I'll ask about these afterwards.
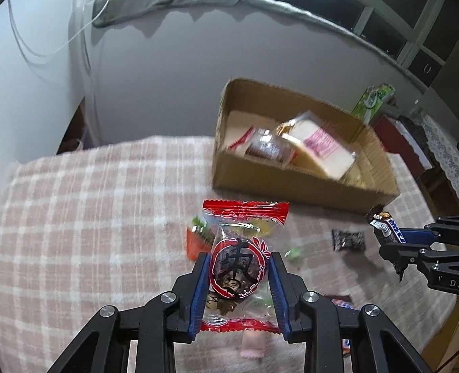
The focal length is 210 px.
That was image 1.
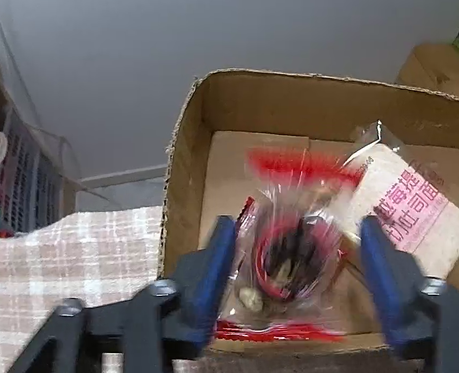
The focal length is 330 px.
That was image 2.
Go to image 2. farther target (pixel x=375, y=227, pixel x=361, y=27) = pixel x=361, y=27
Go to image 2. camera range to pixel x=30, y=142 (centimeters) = 70.2
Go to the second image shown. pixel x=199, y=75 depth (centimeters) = 66.6
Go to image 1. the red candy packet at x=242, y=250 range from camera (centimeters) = 11.5
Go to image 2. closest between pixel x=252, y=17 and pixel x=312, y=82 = pixel x=312, y=82
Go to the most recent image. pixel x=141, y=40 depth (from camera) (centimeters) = 55.8
